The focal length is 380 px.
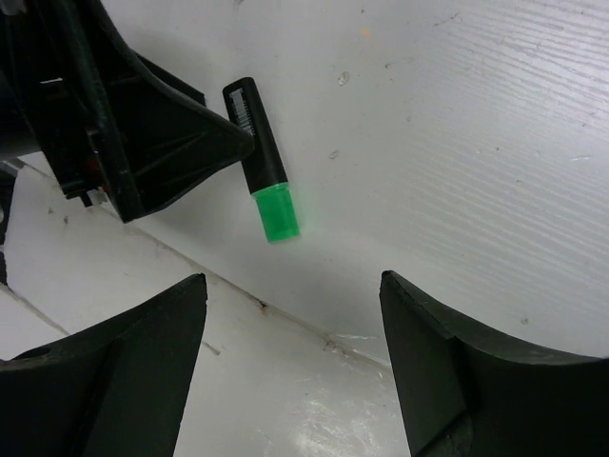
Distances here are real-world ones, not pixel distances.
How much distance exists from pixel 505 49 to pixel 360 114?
84mm

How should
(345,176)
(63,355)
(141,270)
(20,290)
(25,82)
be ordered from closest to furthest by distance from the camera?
(63,355)
(25,82)
(345,176)
(141,270)
(20,290)

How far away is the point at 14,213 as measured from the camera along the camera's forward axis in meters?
0.345

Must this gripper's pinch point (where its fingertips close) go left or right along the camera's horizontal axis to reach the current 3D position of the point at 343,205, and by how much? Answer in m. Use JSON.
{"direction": "right", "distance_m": 0.029}

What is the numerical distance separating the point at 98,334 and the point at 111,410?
1.8cm

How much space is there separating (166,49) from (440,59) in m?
0.188

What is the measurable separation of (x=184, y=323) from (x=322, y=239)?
140 millimetres

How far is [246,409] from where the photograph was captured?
288 millimetres

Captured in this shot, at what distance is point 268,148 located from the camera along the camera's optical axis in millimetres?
241

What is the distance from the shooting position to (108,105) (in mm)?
144

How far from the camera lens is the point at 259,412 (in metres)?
0.284

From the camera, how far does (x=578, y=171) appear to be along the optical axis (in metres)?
0.196

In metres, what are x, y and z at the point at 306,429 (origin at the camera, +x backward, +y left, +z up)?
(-0.272, 0.000, -0.145)

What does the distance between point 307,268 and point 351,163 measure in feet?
0.248

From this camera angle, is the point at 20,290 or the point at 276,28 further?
the point at 20,290

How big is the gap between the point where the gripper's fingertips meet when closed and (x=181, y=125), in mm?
95

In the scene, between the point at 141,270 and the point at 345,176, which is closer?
the point at 345,176

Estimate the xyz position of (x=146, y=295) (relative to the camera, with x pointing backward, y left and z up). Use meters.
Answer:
(-0.305, 0.131, -0.052)

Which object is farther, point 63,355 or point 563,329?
point 563,329

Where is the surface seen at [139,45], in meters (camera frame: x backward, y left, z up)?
(-0.276, 0.124, 0.138)

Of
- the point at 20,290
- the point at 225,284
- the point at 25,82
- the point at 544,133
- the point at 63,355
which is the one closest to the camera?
the point at 63,355

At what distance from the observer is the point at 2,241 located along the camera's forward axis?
13.95 inches

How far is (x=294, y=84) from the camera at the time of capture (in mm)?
241

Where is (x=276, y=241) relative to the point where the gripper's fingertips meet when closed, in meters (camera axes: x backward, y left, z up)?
(-0.112, 0.015, 0.012)

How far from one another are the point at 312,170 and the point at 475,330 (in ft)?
0.572

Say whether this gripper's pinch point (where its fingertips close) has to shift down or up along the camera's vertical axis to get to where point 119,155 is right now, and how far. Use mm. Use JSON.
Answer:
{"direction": "up", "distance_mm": 50}

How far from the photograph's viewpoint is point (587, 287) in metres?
0.202
